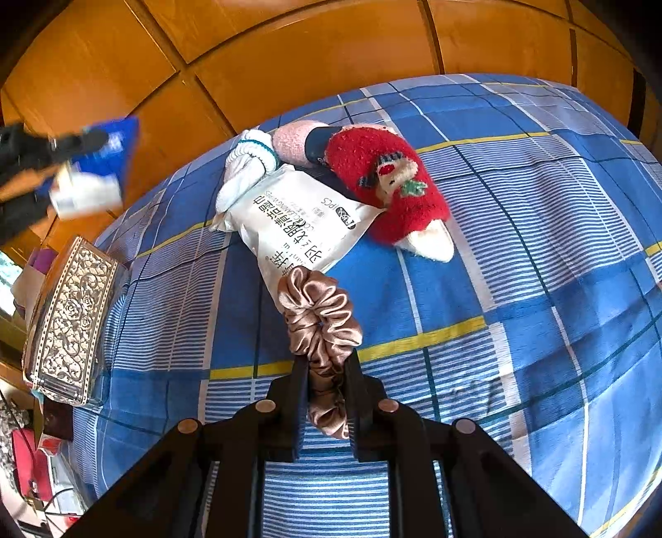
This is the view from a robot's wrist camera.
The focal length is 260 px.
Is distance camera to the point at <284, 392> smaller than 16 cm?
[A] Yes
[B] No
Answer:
[A]
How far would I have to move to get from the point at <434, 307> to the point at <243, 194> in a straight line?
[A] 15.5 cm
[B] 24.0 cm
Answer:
[A]
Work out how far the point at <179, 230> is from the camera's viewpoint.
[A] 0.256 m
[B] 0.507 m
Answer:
[A]
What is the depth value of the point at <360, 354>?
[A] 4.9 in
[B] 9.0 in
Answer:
[A]
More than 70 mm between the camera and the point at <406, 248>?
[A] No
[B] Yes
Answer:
[B]
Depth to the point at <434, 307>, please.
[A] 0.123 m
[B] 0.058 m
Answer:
[A]
